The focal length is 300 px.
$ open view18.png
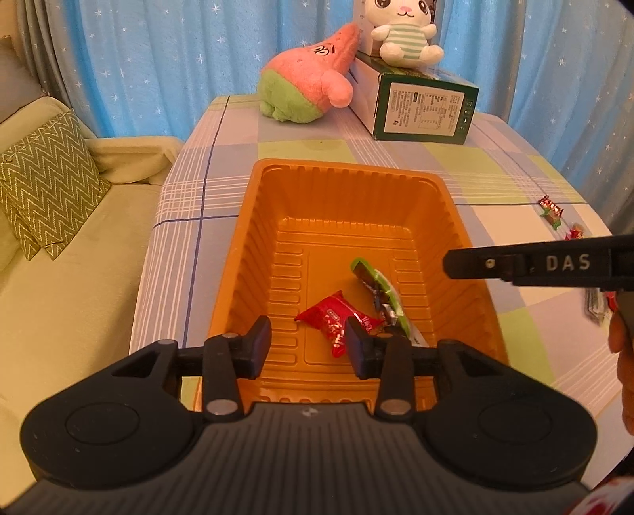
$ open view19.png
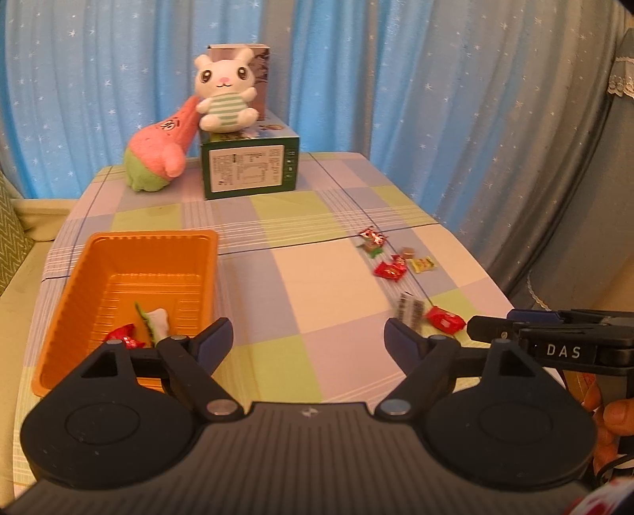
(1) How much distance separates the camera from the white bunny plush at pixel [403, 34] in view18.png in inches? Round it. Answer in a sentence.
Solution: Looking through the camera, the white bunny plush at pixel [403, 34] in view18.png is about 15 inches away.
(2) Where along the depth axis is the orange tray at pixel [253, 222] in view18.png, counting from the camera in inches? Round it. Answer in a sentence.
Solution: The orange tray at pixel [253, 222] in view18.png lies at roughly 10 inches from the camera.
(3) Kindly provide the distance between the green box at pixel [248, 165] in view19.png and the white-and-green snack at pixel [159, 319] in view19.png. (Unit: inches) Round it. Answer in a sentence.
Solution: As the crow flies, the green box at pixel [248, 165] in view19.png to the white-and-green snack at pixel [159, 319] in view19.png is 14 inches.
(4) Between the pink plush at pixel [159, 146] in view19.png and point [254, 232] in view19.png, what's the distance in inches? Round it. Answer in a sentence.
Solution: The distance of the pink plush at pixel [159, 146] in view19.png from point [254, 232] in view19.png is about 12 inches.
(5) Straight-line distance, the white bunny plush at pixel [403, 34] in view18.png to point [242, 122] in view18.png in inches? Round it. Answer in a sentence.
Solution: As the crow flies, the white bunny plush at pixel [403, 34] in view18.png to point [242, 122] in view18.png is 13 inches.
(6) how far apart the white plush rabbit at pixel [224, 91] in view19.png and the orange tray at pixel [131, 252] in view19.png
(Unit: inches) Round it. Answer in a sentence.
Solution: Going straight from the white plush rabbit at pixel [224, 91] in view19.png to the orange tray at pixel [131, 252] in view19.png covers 14 inches.
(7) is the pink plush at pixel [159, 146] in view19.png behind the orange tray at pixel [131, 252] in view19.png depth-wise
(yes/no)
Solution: Yes
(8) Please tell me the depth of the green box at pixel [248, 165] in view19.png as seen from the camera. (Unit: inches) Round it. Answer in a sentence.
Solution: From where the picture was taken, the green box at pixel [248, 165] in view19.png is about 23 inches away.
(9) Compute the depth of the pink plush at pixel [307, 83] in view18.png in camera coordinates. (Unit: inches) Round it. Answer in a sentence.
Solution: The estimated depth of the pink plush at pixel [307, 83] in view18.png from the camera is 18 inches.
